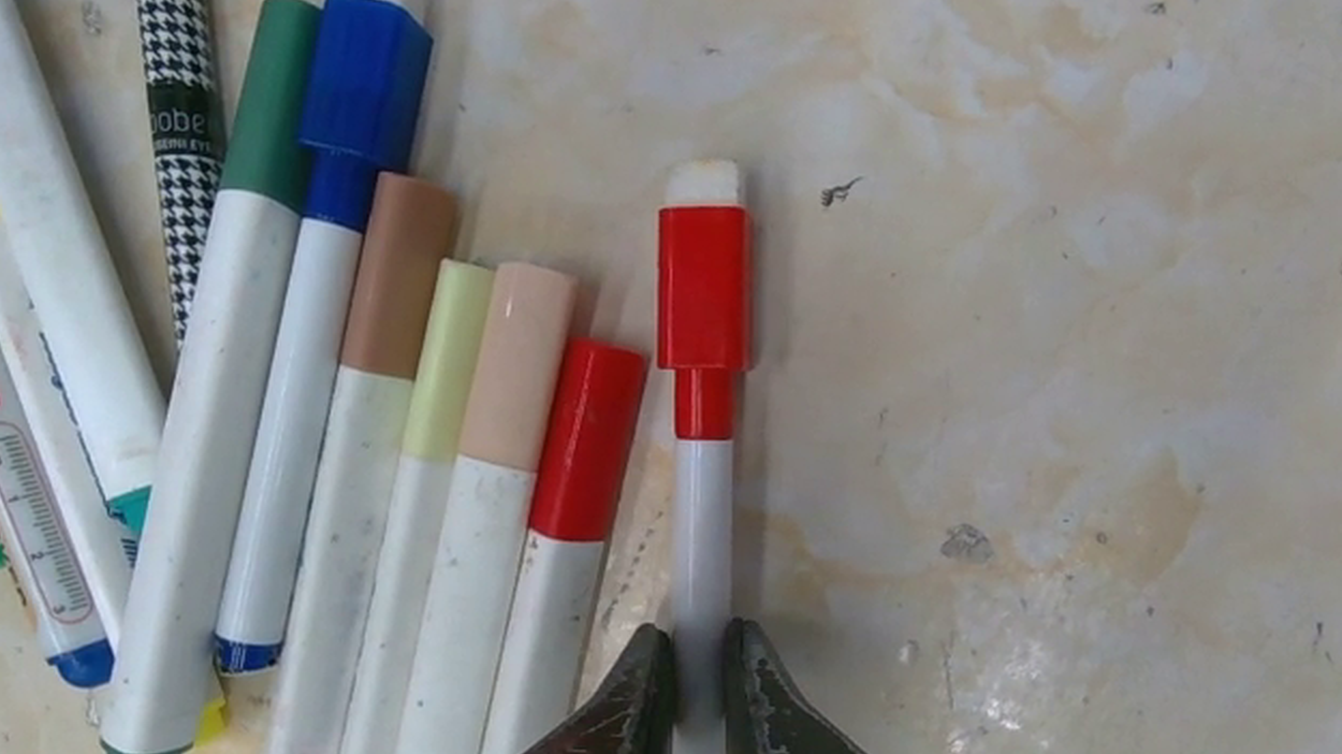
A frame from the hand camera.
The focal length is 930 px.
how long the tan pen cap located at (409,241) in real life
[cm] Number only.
3.0
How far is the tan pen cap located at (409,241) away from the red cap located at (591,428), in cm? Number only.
4.1
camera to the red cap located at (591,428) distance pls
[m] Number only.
0.142
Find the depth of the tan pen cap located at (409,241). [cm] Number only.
14.4
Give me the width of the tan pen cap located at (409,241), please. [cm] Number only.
1.1
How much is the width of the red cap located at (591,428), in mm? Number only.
13
